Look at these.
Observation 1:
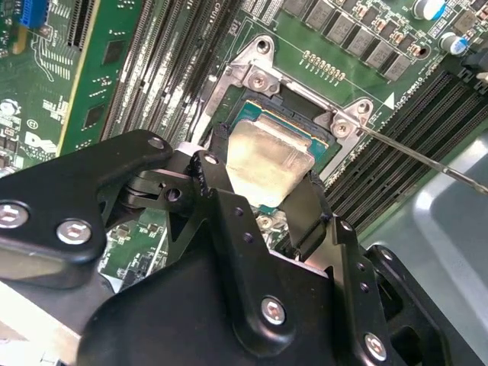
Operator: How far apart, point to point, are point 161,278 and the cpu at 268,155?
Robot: 9.0 centimeters
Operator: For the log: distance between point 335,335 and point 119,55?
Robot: 12.3 centimeters
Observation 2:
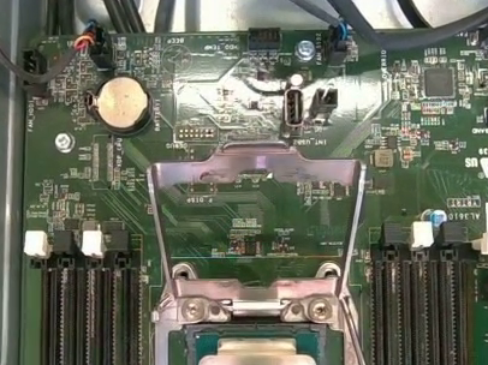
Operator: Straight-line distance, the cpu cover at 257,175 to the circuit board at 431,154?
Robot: 6.7 centimeters
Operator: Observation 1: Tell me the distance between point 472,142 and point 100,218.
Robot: 17.8 centimeters
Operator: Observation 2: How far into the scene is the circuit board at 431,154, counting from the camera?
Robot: 18.5 centimeters
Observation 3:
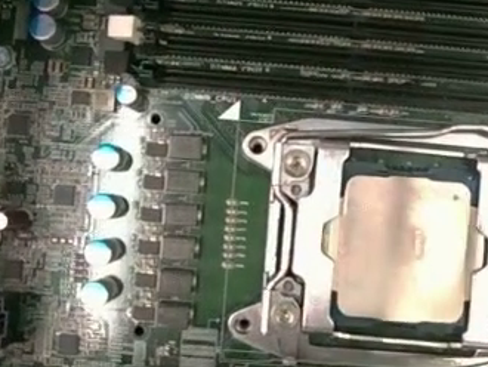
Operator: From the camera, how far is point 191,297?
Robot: 18.3 centimeters
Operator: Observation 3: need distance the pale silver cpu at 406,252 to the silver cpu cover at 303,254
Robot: 3.1 centimeters
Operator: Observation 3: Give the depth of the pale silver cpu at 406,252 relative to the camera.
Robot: 17.4 centimeters
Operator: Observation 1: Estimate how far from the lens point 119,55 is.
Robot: 12.1 centimeters
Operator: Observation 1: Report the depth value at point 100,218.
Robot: 6.7 centimeters
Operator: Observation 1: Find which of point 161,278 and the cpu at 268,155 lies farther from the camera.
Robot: the cpu at 268,155
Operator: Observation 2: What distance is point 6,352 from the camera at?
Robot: 16.9 centimeters
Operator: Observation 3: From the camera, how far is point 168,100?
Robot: 18.5 centimeters
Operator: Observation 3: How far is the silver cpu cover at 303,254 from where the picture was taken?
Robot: 17.7 centimeters
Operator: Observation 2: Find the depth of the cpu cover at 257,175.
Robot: 18.3 centimeters
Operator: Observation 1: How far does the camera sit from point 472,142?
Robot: 15.5 centimeters
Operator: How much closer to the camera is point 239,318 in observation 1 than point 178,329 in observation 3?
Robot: 12.3 centimeters
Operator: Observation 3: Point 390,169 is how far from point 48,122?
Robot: 10.8 centimeters
